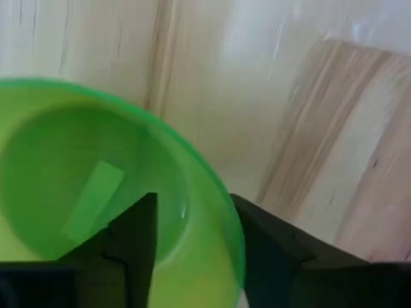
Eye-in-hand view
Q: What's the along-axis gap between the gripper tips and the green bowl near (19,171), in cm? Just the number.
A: 2.9
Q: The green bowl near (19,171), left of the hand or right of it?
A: left
